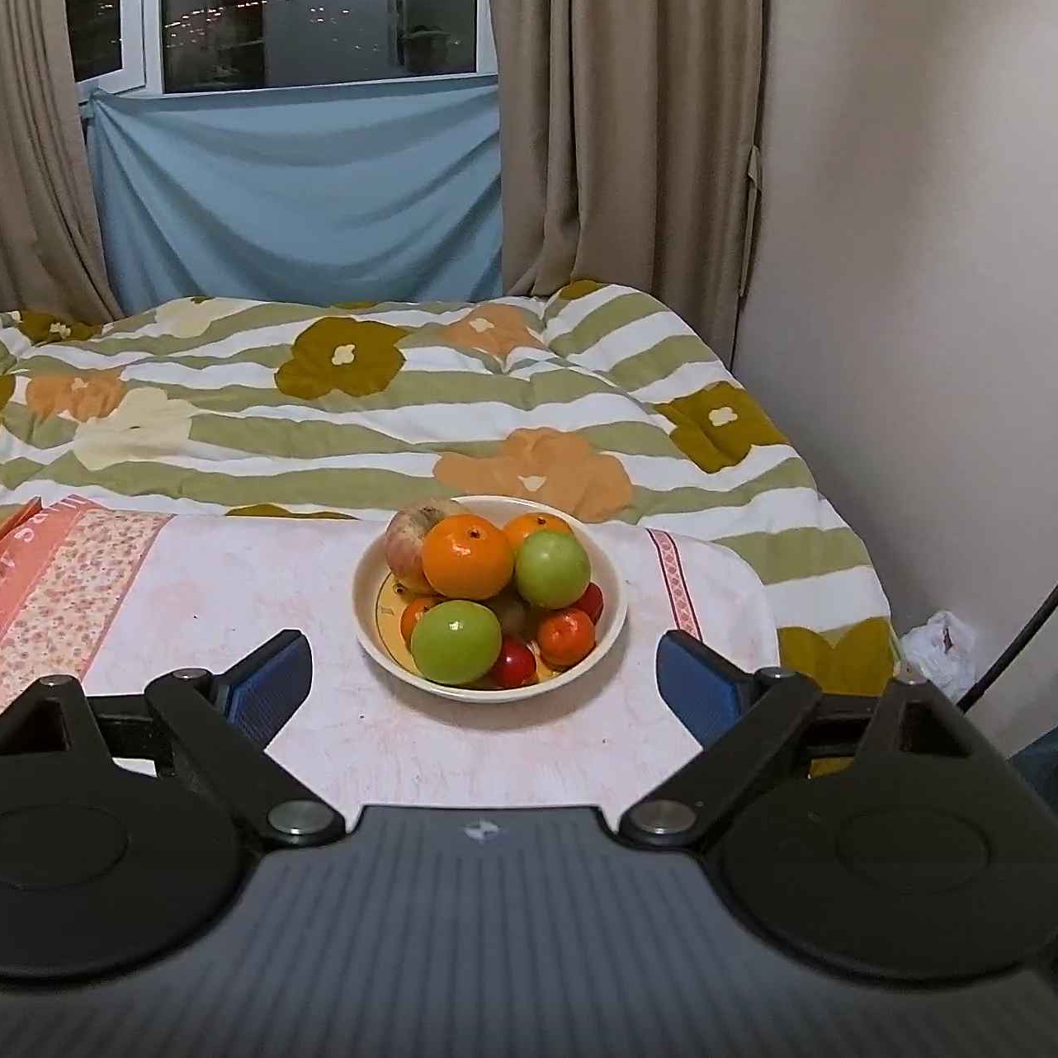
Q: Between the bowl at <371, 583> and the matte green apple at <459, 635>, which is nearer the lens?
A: The matte green apple
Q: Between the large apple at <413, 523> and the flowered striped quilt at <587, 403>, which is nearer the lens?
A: The large apple
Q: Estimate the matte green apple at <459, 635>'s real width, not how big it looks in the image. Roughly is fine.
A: 0.06 m
